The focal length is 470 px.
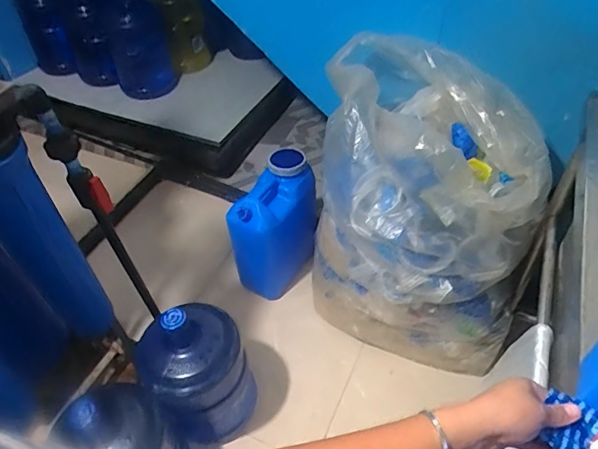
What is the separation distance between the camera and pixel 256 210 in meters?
1.417

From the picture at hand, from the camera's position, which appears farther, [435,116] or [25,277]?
[435,116]

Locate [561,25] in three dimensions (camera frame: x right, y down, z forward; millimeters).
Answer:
(622, -472, 1124)

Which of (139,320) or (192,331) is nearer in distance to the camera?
(192,331)

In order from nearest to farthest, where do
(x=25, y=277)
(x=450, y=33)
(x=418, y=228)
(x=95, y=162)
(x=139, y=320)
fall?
(x=25, y=277) → (x=418, y=228) → (x=450, y=33) → (x=139, y=320) → (x=95, y=162)

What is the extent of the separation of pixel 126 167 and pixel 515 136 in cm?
187.3

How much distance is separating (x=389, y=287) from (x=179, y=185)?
1284mm

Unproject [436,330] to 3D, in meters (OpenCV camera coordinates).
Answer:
(0.384, 0.296, 1.324)

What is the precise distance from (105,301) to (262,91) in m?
1.217

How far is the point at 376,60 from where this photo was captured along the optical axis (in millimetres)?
1327

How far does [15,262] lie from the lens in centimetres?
93.6

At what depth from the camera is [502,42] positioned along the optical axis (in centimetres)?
120.6

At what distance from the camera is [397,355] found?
57.69 inches

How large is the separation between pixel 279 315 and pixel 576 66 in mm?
1135

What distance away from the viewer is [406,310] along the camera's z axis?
1.272m

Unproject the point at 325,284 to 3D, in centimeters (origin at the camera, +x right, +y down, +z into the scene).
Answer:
(8.1, 18.3, 145.5)

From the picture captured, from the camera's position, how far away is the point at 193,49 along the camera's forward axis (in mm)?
2488

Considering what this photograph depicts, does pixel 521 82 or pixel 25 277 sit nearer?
pixel 25 277

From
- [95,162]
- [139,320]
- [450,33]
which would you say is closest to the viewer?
[450,33]

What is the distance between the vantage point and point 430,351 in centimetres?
140.6

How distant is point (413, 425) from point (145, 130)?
84.11 inches

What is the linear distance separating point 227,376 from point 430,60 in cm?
90.3

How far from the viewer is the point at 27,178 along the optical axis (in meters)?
0.832
